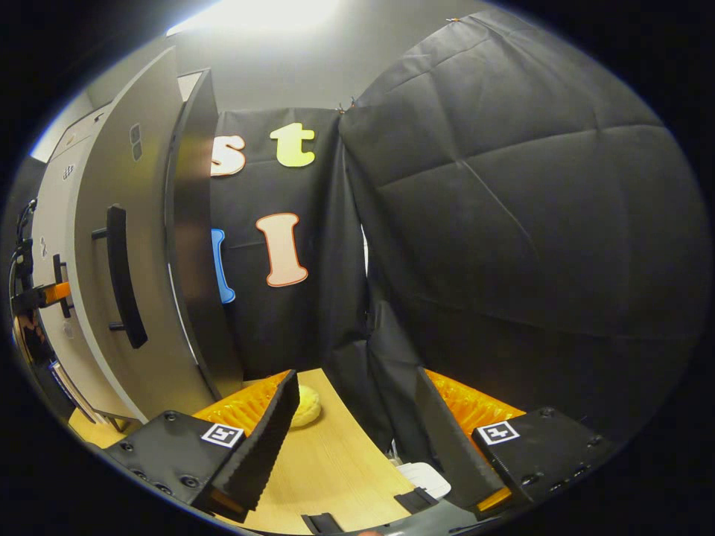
Q: In this image, which is closer: the spot at pixel (x=456, y=151) or the spot at pixel (x=362, y=326)?
A: spot at pixel (x=456, y=151)
Q: How far would I have to move to get from the spot at pixel (x=279, y=307) to the spot at pixel (x=559, y=252) in a straight line (centimeters)? No need to be exact.
A: 94
Q: In this picture, how far from the camera is the spot at pixel (x=220, y=161) (centimeters)? No need to be exact.
A: 79
Q: From this vantage point, how far off is the spot at pixel (x=328, y=129) (centimeters)? No need to be exact.
A: 98
Q: Please tell me the depth of the spot at pixel (x=559, y=252) as seen from the camera. Give it in centimeters. No need to be exact.
A: 28
Q: In this picture, how far from the camera is the spot at pixel (x=279, y=307) (centimeters)? No need to be exact.
A: 93
Q: Depth of the spot at pixel (x=268, y=216) from the viewer (centimeters)? No need to be exact.
A: 90
Q: How distant is the spot at pixel (x=362, y=326) from the spot at pixel (x=328, y=129) (centimeters)? No need to be exact.
A: 106
